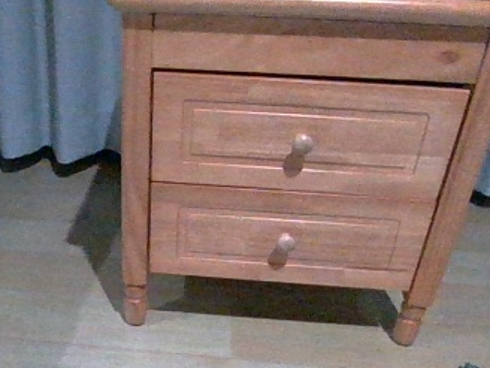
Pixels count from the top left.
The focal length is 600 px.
The drawer at (229, 130) — how wide is it in reality (cm)? 13.5 cm
Along its longest axis, how long is the drawer at (229, 130) (cm)? 36.1 cm
